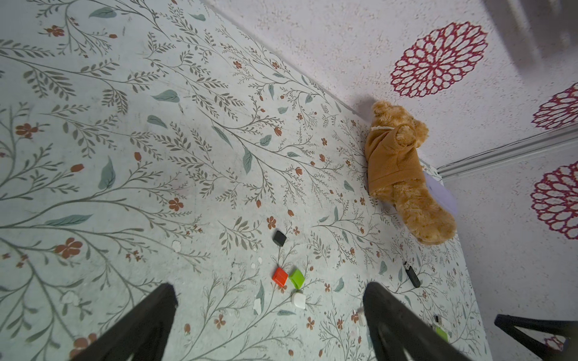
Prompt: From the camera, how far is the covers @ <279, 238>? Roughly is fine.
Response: 11 inches

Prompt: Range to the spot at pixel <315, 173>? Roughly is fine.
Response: 15 inches

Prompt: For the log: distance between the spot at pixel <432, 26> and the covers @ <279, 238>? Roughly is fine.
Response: 18 inches

